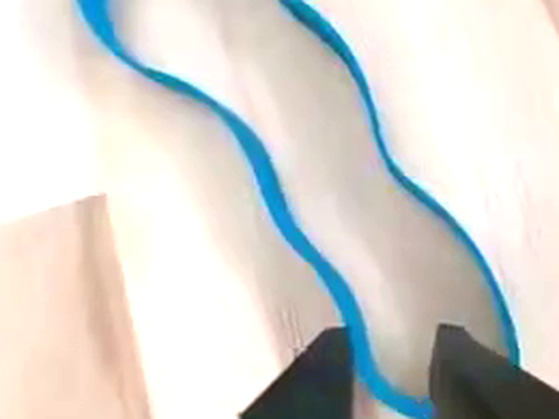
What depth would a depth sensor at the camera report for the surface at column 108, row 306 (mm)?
189 mm
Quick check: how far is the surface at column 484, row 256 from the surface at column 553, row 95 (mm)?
43 mm
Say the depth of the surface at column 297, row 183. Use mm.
179 mm
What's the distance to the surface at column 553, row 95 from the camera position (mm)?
166 mm
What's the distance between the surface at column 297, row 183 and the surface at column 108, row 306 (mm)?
60 mm
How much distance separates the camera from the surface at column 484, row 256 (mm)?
165 mm
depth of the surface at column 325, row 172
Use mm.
178 mm
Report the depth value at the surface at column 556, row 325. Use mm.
160 mm
